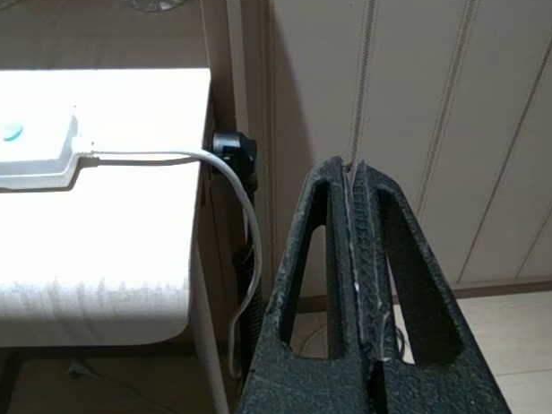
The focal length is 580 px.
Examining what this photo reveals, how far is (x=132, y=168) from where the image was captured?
0.37m

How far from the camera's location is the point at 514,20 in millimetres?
736

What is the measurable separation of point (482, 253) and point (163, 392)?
2.271 feet

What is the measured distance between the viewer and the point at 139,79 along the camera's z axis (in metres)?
0.43

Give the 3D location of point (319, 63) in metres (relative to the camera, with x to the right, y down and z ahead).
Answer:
(0.057, -0.192, 0.770)

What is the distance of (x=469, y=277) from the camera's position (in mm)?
1283

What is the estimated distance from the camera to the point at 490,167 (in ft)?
3.19

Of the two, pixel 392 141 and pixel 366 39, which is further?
pixel 392 141

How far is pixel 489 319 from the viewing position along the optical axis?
122.5 cm

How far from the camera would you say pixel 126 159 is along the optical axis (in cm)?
37.6

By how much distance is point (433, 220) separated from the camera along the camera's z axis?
3.569ft

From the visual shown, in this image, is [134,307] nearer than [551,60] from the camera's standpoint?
Yes

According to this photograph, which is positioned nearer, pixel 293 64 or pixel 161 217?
pixel 161 217

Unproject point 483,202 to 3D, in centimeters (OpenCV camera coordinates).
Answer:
(38.2, -0.8, 105.5)

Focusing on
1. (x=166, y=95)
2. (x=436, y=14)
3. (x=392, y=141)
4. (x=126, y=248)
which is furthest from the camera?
(x=392, y=141)

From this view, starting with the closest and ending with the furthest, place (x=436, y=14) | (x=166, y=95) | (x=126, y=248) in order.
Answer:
(x=126, y=248) < (x=166, y=95) < (x=436, y=14)

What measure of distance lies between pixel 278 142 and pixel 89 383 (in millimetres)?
566

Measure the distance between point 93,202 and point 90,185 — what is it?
0.01 m

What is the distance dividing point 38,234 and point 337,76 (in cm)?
53.6

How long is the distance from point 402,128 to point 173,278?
0.63 metres

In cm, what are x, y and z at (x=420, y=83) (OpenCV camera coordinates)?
(20.5, -17.5, 81.3)

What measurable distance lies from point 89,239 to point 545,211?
97.6 cm

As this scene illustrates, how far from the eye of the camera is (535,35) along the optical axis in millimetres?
756
